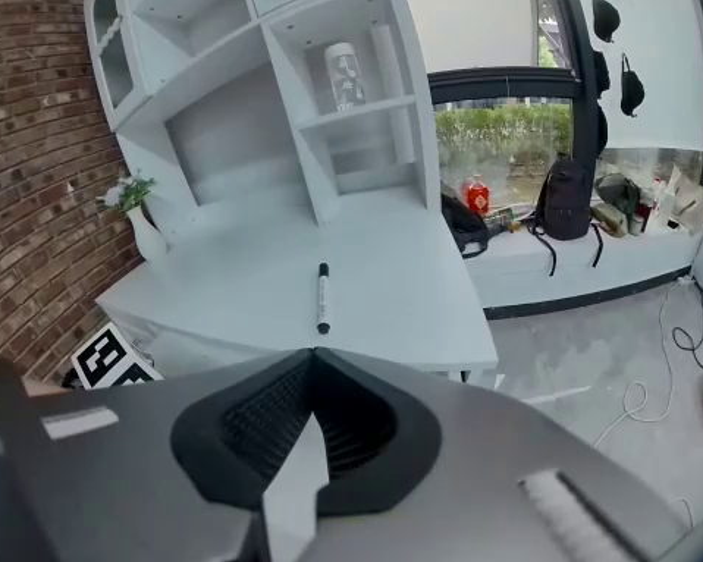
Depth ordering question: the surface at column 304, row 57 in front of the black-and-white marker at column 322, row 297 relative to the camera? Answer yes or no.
no
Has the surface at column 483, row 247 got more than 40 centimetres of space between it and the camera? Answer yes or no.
yes
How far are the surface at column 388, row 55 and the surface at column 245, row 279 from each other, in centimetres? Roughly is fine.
75 centimetres
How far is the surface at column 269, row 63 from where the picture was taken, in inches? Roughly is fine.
20 inches
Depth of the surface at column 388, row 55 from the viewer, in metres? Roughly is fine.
0.46 metres
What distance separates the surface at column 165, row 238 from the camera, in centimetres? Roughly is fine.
70 centimetres
